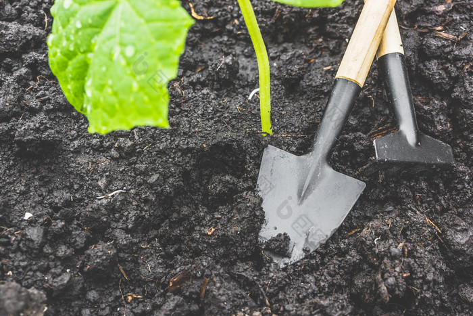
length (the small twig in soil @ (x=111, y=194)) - 1.3 centimeters
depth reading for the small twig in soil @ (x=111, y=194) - 19.5 centimeters
